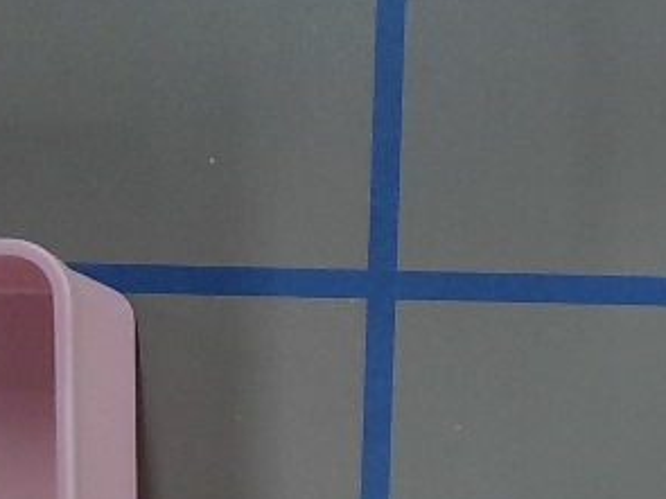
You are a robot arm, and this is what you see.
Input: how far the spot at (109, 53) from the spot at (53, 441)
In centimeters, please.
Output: 13.7 centimetres.
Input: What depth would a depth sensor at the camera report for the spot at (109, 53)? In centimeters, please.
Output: 37.5 centimetres.
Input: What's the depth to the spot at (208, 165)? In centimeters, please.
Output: 37.1 centimetres.
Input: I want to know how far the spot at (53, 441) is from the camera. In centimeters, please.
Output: 36.5 centimetres.
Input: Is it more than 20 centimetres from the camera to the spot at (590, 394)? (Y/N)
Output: Y.
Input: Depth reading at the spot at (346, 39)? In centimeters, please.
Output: 37.1 centimetres.
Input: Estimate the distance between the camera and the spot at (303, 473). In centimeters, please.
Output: 36.2 centimetres.
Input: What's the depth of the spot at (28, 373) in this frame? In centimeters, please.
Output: 36.8 centimetres.
